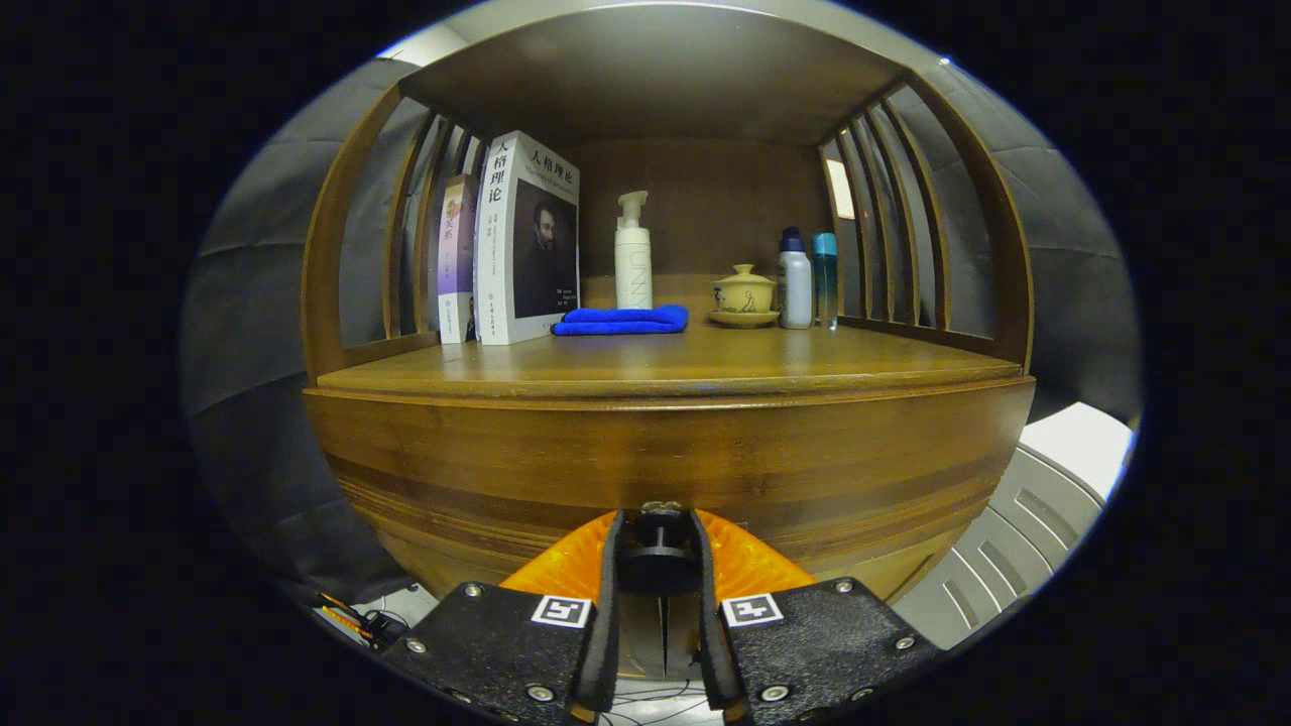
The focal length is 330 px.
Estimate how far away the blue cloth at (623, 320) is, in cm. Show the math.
Actual size ≈ 13.8 cm
Opposite edges: (555, 323), (686, 318)
Size in the image = sqrt((686 - 555)^2 + (323 - 318)^2) = 131 px
Distance from the camera = focal length * actual size / size in the image = 330 * 13.8 / 131 = 34.8 cm
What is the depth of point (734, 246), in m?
0.45
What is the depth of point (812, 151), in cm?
38.7
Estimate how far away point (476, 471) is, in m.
0.15
